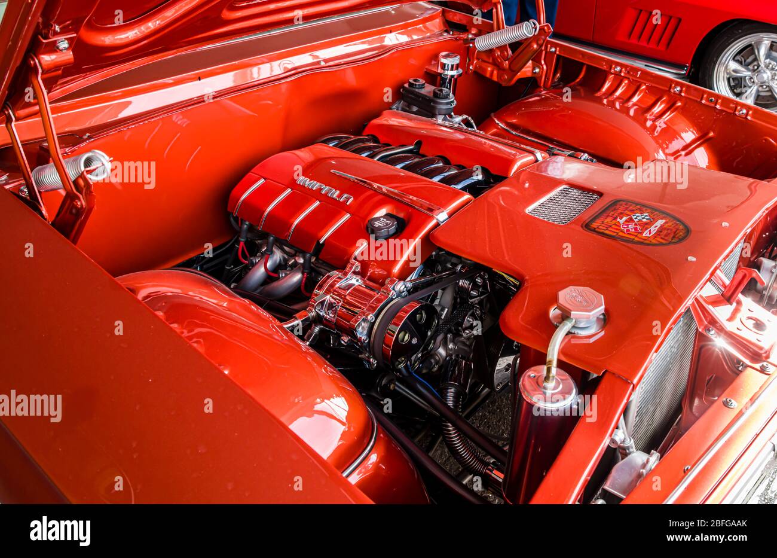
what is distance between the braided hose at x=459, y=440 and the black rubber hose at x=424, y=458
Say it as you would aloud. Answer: eleven centimetres
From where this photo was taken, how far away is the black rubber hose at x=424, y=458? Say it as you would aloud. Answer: one hundred sixty centimetres
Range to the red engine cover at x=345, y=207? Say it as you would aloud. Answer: one hundred seventy-nine centimetres
